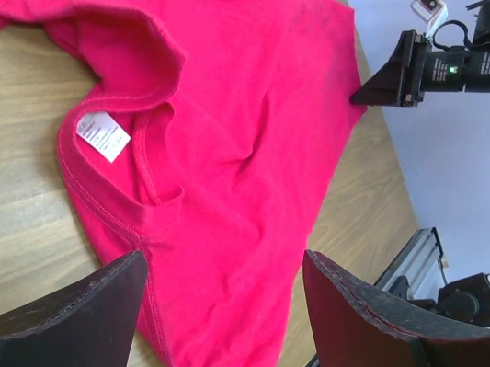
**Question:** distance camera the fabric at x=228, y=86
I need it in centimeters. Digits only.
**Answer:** 35.6

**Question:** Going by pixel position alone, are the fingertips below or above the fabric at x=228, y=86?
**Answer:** below

